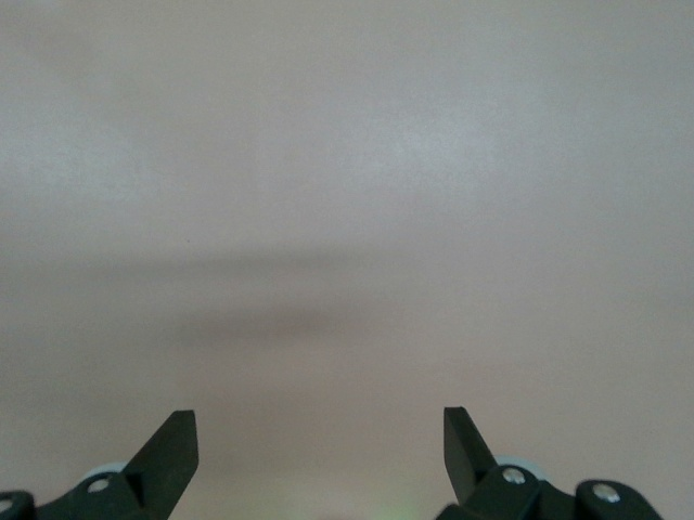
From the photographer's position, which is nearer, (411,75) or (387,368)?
(411,75)

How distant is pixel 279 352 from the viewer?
0.64 m

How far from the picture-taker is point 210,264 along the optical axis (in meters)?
0.62

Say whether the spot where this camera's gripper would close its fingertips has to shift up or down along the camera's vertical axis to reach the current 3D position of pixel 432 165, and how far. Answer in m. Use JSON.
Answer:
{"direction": "up", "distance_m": 0.195}

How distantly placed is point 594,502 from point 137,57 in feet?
2.25

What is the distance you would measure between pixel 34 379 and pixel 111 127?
42.2 centimetres

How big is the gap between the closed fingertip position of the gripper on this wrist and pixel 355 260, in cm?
45.5

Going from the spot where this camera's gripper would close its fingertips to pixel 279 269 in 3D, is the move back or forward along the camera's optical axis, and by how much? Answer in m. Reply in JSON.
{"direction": "forward", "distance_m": 0.456}

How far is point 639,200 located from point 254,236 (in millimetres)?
549

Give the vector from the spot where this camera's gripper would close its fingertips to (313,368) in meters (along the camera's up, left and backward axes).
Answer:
(-0.105, 0.044, -0.480)

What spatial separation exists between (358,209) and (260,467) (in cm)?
44.4

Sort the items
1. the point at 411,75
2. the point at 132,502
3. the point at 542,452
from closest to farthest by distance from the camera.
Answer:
the point at 132,502 < the point at 411,75 < the point at 542,452

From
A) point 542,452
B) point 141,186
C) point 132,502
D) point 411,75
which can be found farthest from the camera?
point 542,452

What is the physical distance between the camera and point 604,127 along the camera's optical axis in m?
0.57

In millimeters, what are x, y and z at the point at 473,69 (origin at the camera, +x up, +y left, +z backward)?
(260, -167, -564)

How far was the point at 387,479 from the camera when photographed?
67.2 cm

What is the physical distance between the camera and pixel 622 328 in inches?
24.15

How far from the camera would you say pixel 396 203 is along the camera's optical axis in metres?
0.60

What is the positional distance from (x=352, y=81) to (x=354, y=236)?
0.21m

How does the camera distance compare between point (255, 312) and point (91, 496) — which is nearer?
point (91, 496)

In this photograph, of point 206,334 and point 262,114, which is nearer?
point 262,114

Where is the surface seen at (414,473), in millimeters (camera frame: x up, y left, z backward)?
(-340, -104, -668)

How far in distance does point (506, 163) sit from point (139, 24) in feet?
1.78

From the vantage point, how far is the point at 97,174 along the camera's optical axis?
60.7 centimetres

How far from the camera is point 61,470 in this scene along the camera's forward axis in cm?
69.1

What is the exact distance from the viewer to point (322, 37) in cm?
56.4

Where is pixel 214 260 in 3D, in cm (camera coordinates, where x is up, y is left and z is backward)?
(0.2, 20.1, -62.2)
